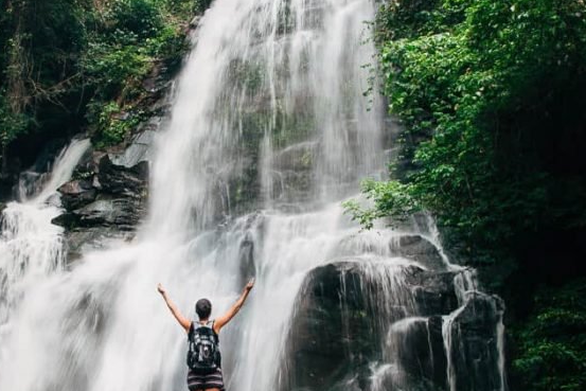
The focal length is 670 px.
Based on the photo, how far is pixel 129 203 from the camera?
12987 mm

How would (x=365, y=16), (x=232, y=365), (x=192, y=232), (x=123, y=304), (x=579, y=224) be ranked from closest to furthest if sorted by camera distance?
(x=579, y=224) → (x=232, y=365) → (x=123, y=304) → (x=192, y=232) → (x=365, y=16)

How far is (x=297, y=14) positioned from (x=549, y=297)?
974 cm

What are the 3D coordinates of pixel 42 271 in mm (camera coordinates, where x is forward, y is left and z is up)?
(11760, 4580, -1396)

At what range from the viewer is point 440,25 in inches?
392

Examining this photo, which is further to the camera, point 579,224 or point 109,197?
point 109,197

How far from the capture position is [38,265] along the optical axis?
1188 centimetres

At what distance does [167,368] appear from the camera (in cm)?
932

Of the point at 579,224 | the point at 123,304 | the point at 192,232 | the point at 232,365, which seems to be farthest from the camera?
the point at 192,232

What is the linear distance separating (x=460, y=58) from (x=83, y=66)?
10.8 m

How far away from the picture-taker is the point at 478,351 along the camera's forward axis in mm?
8096

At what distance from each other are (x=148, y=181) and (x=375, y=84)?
487cm

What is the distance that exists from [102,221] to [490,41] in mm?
8043

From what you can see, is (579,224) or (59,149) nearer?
(579,224)

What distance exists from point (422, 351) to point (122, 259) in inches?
228

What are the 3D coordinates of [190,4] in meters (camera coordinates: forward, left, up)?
(18.06, 2.80, 5.15)

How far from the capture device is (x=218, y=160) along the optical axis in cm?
1335

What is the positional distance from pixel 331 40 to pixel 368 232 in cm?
589

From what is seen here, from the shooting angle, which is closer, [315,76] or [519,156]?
[519,156]

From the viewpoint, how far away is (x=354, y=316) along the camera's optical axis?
8.35m

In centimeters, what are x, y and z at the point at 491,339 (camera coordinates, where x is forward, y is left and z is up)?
(820, -230, -171)

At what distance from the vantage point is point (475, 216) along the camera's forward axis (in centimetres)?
790

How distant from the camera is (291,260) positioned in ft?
32.9
